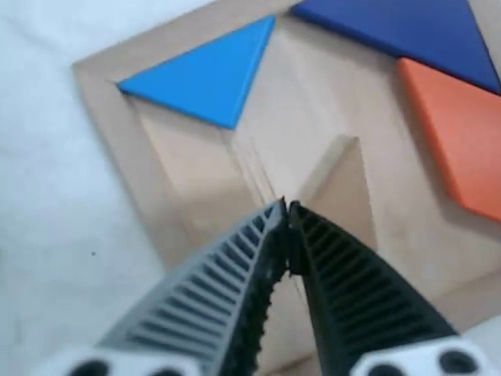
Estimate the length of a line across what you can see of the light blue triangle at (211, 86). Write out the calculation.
Physical span ≈ 2.5 cm
Opposite edges: (195, 48), (230, 128)
Span in pixels = sqrt((230 - 195)^2 + (128 - 48)^2) = 87 px
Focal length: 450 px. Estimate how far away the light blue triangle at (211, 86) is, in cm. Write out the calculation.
Depth = focal length * physical span / span in pixels = 450 * 2.5 / 87 = 12.9 cm
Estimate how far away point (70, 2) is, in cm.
13.5
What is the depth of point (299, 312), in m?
0.142
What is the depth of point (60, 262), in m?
0.138
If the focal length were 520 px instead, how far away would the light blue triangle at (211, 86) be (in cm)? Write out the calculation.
Depth = focal length * physical span / span in pixels = 520 * 2.5 / 87 = 14.9 cm
